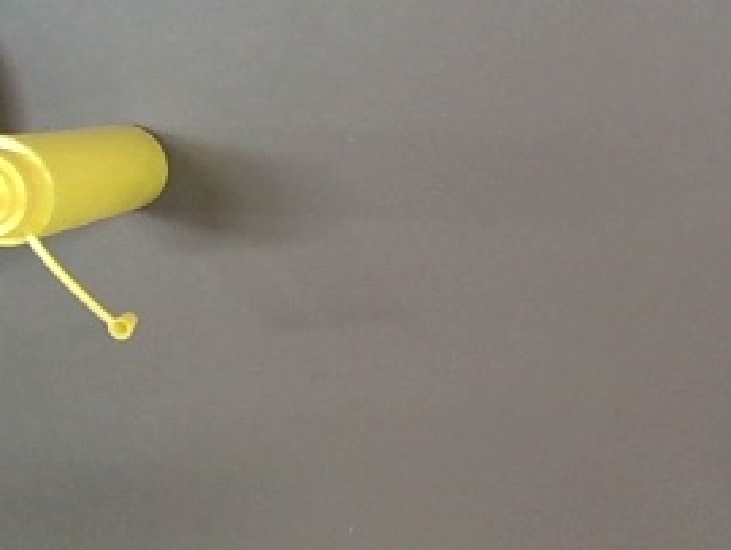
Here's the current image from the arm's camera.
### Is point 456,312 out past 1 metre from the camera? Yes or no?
No.

